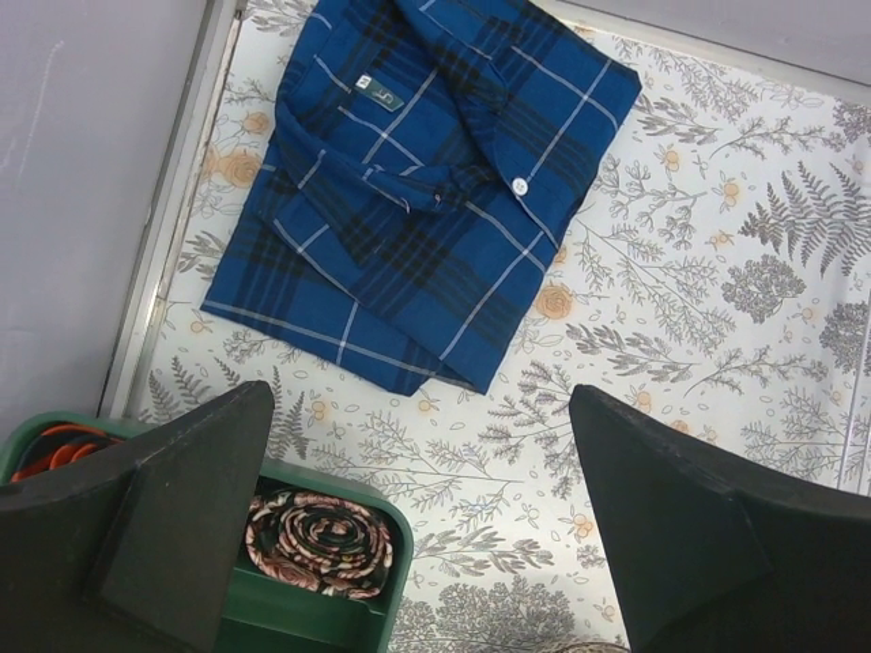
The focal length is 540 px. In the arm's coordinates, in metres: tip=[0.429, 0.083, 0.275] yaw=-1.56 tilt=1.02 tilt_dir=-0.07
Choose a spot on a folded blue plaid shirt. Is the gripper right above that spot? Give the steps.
Folded blue plaid shirt: at (422, 177)
Going straight down, the gripper lands at: (379, 402)
Offset right in the image ≈ 0.026 m
Offset up in the image ≈ 0.158 m
Image right, in the arm's axes = (cos(yaw), sin(yaw)) = (cos(-1.56), sin(-1.56)) = (0.011, -1.000)
Image up, in the arm's axes = (-sin(yaw), cos(yaw)) = (1.000, 0.011)
Move = offset right × image right + offset up × image up = 0.026 × (0.011, -1.000) + 0.158 × (1.000, 0.011) = (0.158, -0.024) m
New position = tip + move = (0.429, 0.083) + (0.158, -0.024) = (0.587, 0.059) m
Length of the move = √(0.158² + (-0.024)²) = 0.160 m
Lined up (within 0.02 m)? 0.160 ≥ 0.02, so no
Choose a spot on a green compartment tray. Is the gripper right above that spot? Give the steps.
Green compartment tray: at (347, 614)
Going straight down, the gripper lands at: (379, 402)
Offset right in the image ≈ -0.021 m
Offset up in the image ≈ -0.151 m
Image right, in the arm's axes = (cos(yaw), sin(yaw)) = (cos(-1.56), sin(-1.56)) = (0.011, -1.000)
Image up, in the arm's axes = (-sin(yaw), cos(yaw)) = (1.000, 0.011)
Move = offset right × image right + offset up × image up = -0.021 × (0.011, -1.000) + (-0.151) × (1.000, 0.011) = (-0.151, 0.019) m
New position = tip + move = (0.429, 0.083) + (-0.151, 0.019) = (0.278, 0.102) m
Length of the move = √((-0.151)² + 0.019²) = 0.152 m
Lined up (within 0.02 m)? 0.152 ≥ 0.02, so no
